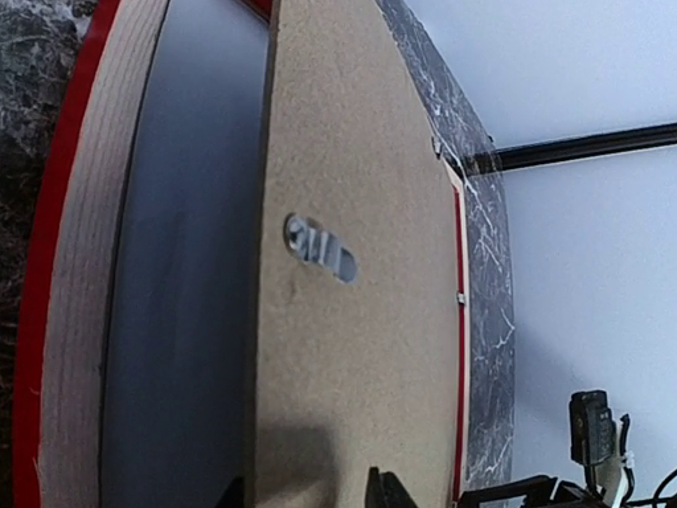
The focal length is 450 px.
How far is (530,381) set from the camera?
0.719 metres

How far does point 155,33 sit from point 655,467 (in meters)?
0.859

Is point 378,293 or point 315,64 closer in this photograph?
point 315,64

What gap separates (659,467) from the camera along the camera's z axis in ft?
1.878

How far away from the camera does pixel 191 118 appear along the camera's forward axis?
0.152 metres

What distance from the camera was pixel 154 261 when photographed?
5.23 inches

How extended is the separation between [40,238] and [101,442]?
0.058 meters

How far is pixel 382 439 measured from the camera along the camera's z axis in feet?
0.456

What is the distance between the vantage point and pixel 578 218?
2.455ft

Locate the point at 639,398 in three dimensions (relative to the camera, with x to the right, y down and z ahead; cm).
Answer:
(50.8, 23.9, 62.2)

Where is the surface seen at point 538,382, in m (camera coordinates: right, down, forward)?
(0.347, 0.220, 0.711)

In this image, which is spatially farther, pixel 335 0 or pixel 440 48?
pixel 440 48

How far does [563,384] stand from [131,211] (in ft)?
2.492

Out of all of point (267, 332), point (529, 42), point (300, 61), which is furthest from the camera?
point (529, 42)

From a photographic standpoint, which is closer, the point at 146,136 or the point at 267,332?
the point at 267,332

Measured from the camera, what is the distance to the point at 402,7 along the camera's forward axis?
1.309ft

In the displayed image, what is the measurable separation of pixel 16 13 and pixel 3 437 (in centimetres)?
11.5

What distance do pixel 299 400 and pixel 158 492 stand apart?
7.5 centimetres

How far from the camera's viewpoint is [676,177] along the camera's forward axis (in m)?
0.662

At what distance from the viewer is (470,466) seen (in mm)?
423

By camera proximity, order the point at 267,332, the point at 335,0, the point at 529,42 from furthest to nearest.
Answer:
the point at 529,42, the point at 335,0, the point at 267,332

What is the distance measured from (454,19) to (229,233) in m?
0.443

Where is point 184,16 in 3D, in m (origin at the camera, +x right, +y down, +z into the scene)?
(-0.058, -0.091, 0.151)
